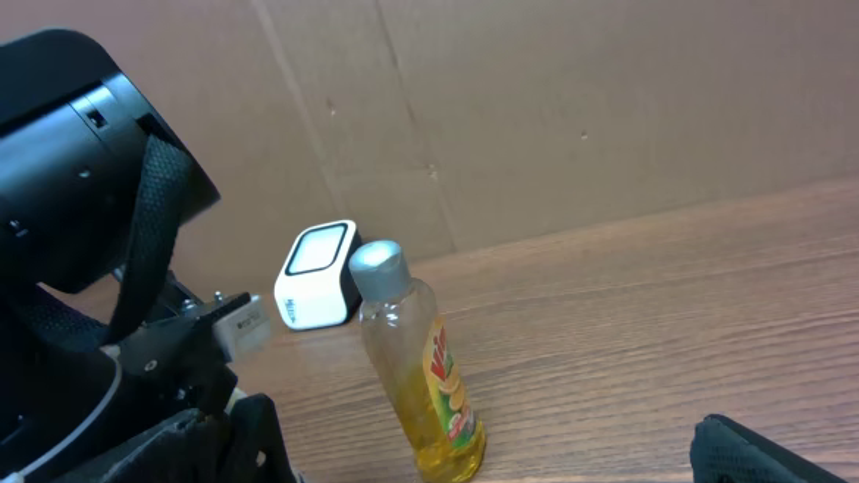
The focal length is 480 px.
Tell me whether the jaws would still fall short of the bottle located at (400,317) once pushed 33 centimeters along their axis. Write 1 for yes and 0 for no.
0

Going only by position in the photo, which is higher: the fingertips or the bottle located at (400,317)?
the bottle located at (400,317)

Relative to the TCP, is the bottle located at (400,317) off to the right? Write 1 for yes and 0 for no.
0

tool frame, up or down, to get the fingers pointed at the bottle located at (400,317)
down

